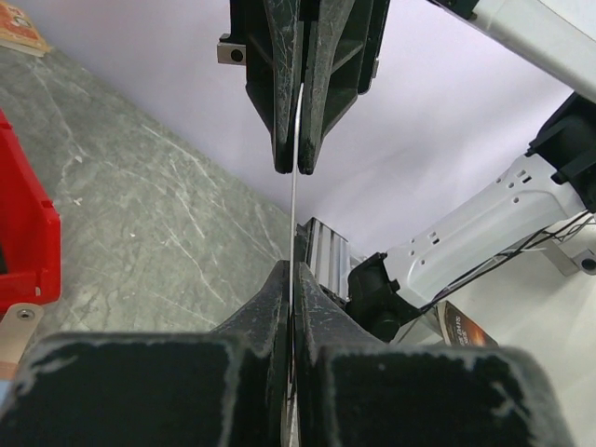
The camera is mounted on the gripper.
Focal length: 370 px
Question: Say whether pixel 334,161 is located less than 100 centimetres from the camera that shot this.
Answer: Yes.

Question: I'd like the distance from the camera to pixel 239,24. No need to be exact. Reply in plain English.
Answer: It's 18 centimetres away.

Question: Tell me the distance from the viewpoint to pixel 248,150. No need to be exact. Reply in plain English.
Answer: Roughly 66 centimetres from the viewpoint.

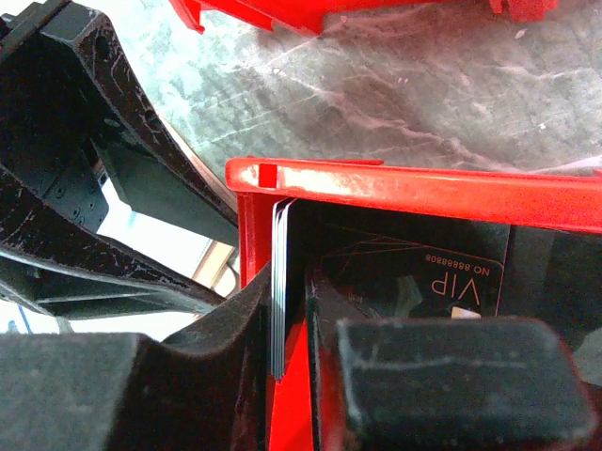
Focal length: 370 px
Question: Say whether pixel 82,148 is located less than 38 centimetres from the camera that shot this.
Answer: Yes.

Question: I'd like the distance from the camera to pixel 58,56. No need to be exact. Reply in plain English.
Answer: It's 12 centimetres away.

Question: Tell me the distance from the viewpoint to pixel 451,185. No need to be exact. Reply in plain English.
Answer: Roughly 8 centimetres from the viewpoint.

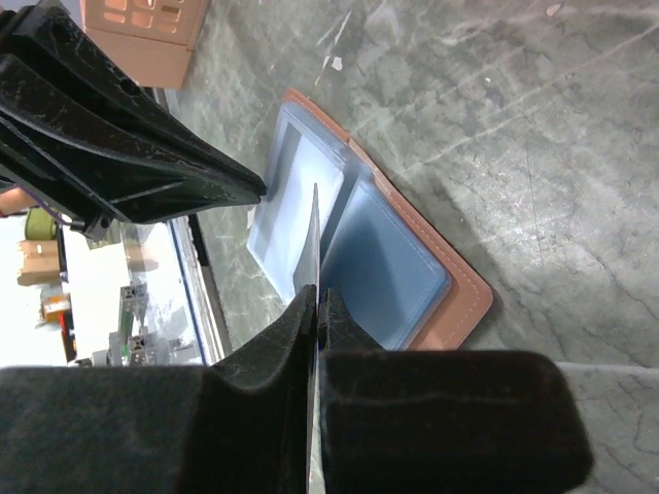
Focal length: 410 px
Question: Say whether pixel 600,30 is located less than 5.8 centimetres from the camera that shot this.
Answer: No.

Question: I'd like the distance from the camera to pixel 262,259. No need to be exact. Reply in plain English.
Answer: It's 24 centimetres away.

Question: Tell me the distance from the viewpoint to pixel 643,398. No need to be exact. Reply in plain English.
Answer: Roughly 10 centimetres from the viewpoint.

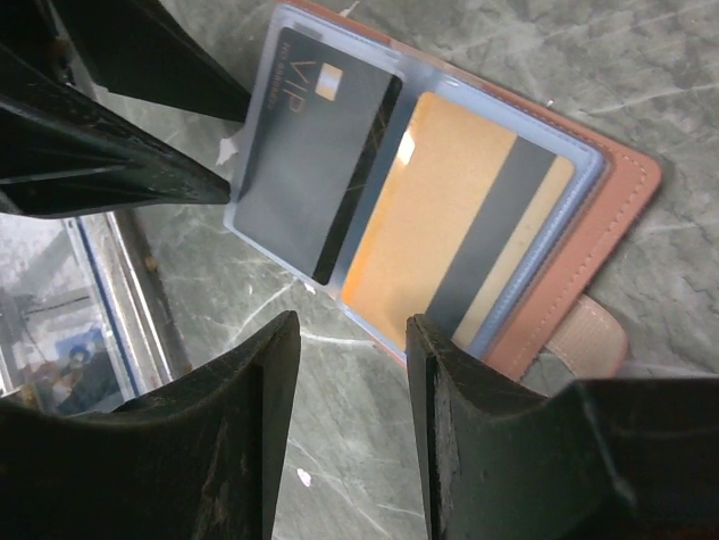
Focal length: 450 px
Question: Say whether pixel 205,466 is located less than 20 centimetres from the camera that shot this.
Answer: Yes.

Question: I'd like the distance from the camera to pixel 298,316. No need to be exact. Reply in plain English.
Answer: It's 20 centimetres away.

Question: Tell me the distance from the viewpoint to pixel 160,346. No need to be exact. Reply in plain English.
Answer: Roughly 32 centimetres from the viewpoint.

